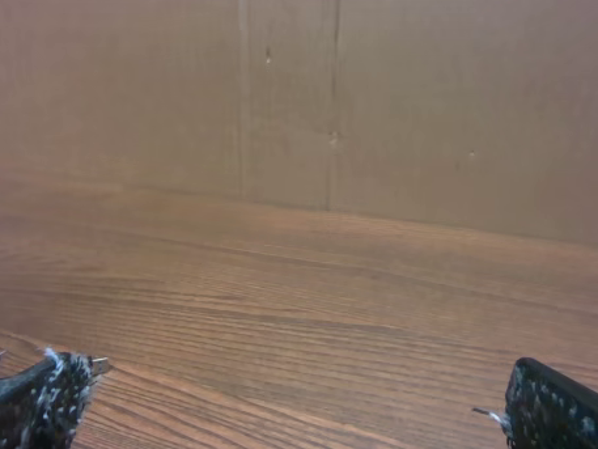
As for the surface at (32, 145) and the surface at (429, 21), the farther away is the surface at (32, 145).
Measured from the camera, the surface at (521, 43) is 0.500 m away.
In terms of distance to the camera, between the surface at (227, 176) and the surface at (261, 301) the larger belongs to the surface at (227, 176).
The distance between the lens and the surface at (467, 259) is 0.519 m.
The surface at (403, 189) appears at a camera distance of 0.612 m.
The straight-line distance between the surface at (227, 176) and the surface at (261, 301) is 0.312 m.
